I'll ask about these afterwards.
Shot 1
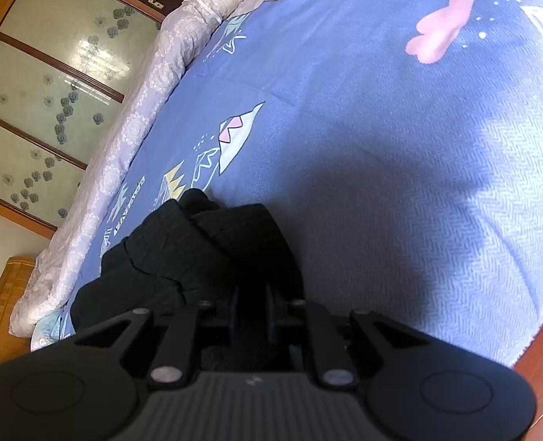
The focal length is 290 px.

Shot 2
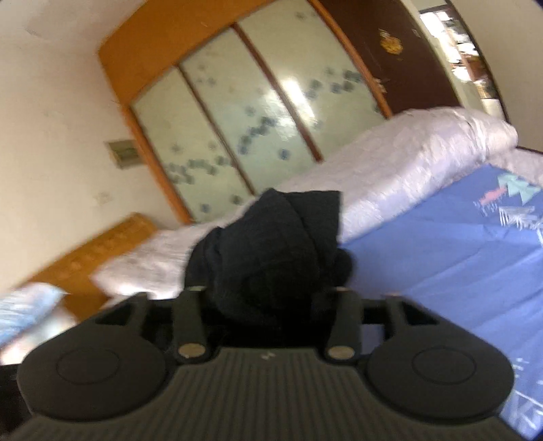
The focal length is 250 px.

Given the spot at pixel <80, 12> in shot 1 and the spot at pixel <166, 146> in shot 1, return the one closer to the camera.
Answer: the spot at pixel <166, 146> in shot 1
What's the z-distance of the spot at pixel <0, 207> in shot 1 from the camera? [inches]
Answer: 70.5 in
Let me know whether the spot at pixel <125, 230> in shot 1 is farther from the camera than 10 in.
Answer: yes
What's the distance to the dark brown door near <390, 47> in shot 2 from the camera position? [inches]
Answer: 58.6 in
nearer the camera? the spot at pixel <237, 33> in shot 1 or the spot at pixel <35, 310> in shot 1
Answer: the spot at pixel <237, 33> in shot 1
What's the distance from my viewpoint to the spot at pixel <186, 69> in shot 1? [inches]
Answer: 34.3 in
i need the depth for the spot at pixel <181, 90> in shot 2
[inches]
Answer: 77.4 in
